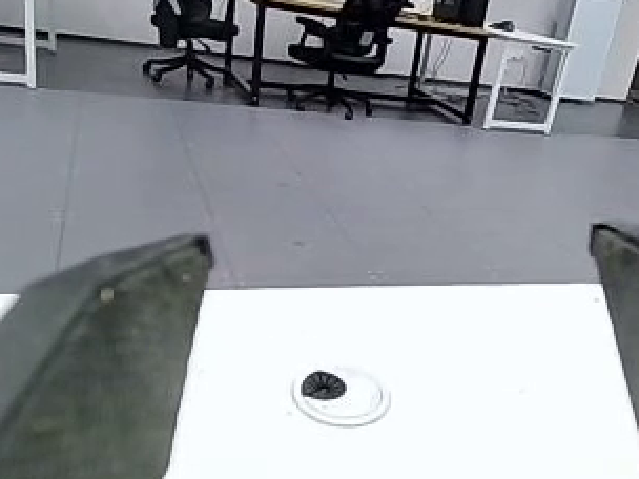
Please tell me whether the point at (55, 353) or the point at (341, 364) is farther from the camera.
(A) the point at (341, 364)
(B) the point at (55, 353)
A
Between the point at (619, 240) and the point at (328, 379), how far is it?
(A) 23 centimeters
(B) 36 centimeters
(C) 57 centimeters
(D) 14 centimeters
B
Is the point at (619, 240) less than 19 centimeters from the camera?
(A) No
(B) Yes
B
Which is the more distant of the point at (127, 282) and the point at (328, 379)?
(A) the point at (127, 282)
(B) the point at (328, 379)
B
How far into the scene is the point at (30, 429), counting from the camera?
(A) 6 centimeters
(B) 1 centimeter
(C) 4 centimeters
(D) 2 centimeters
A
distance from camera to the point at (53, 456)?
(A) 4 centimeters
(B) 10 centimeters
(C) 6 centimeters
C
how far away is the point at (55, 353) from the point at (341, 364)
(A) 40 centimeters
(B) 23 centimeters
A
